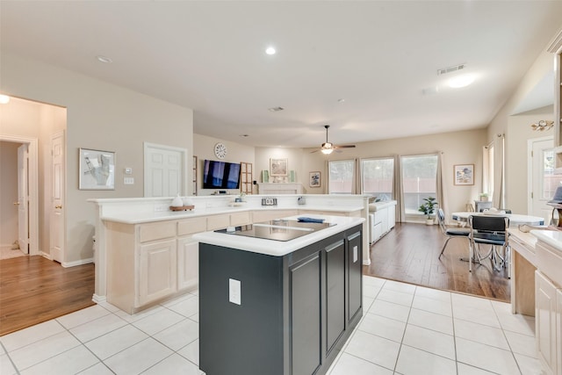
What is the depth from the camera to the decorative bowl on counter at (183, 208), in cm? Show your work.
Opposite edges: (169, 208), (194, 207)
True size across the view ~ 33.0 cm
Apparent size = sqrt((194 - 169)**2 + (208 - 207)**2) = 25 px
Focal length ~ 240 px
Depth = focal length * true size / apparent size = 240 * 33.0 / 25 = 316.8 cm
